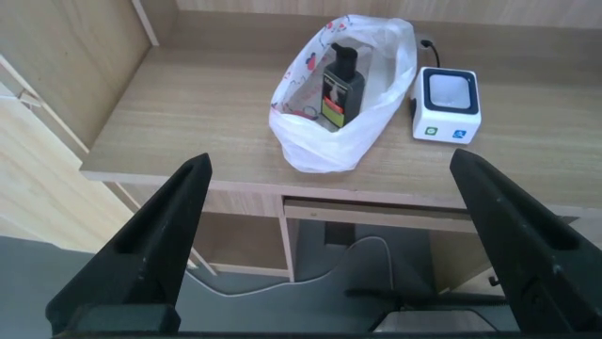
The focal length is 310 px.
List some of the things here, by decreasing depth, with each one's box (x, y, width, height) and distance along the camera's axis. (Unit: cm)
- white plastic bag: [269, 15, 148, 157]; 59.8 cm
- black pump bottle: [321, 43, 44, 85]; 45.6 cm

